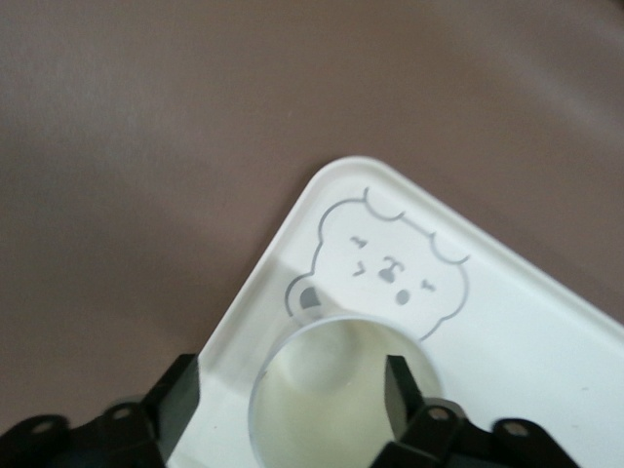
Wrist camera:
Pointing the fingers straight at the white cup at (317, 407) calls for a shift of 1.2 cm to the right and 3.5 cm down.
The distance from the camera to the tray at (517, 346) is 23.4 cm.
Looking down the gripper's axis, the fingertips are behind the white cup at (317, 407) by 4.2 cm.
